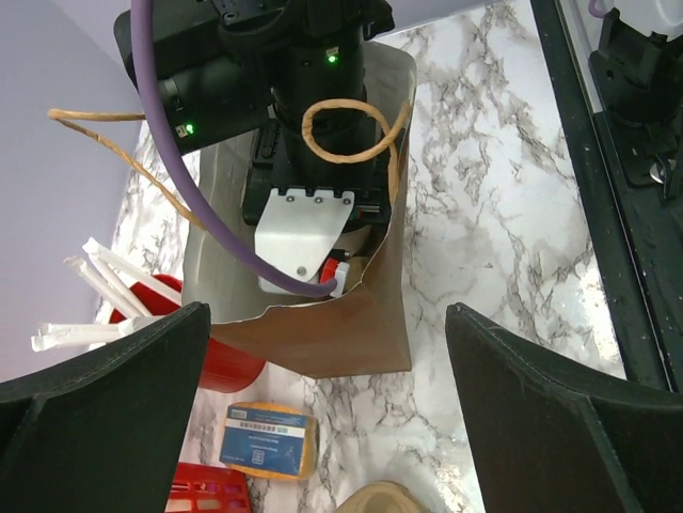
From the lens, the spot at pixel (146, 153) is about 77 centimeters away.
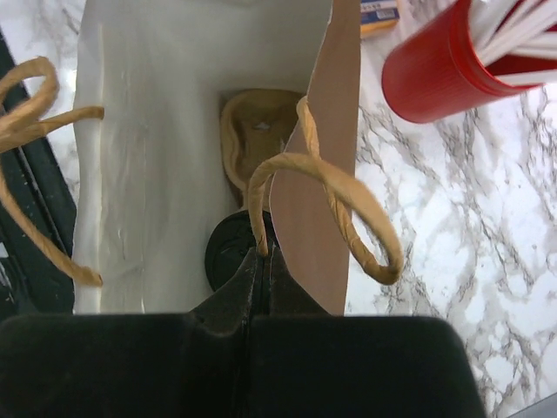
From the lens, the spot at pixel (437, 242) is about 45 centimeters away.
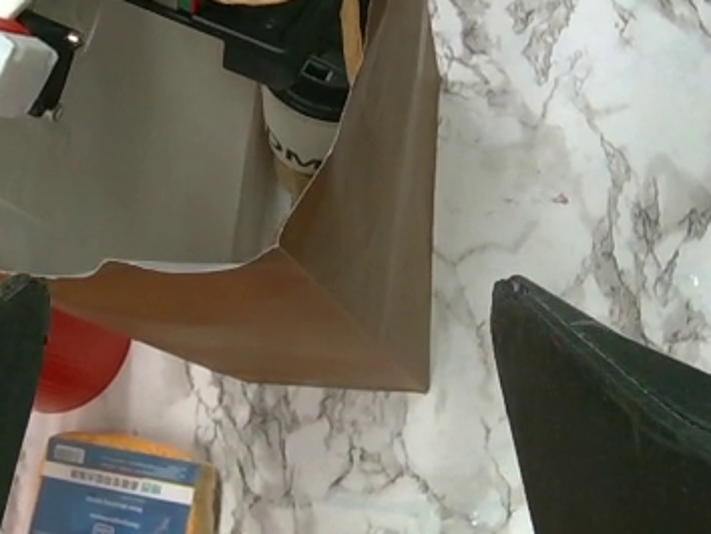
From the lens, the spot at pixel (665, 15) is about 50 centimeters away.
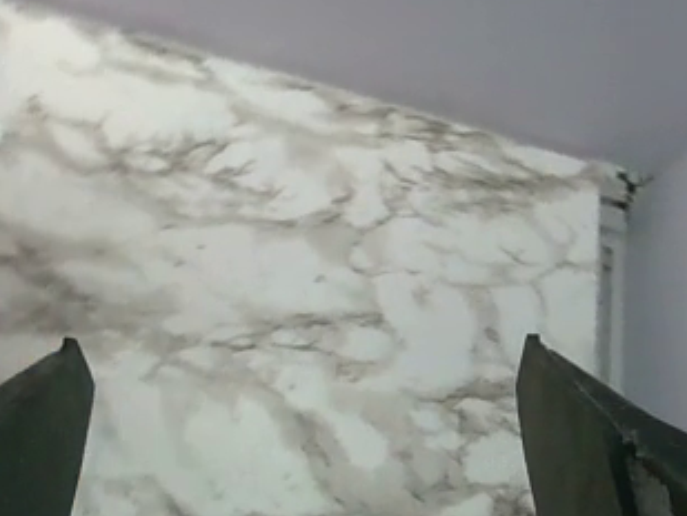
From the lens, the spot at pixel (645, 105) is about 69 centimeters away.
